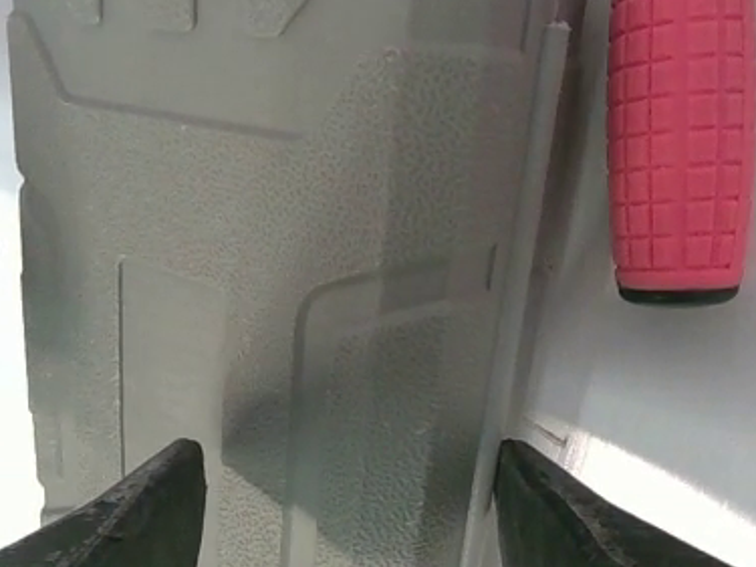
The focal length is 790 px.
Q1. If an object sitting exactly at the photo's centre swapped places with the red handle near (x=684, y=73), which way would that object move, left or right?
[a] left [b] right
A1. b

Q2. Moving sideways at a steady speed, the red handle would exit the picture quickest by heading which way, left or right?
[a] right [b] left
A2. a

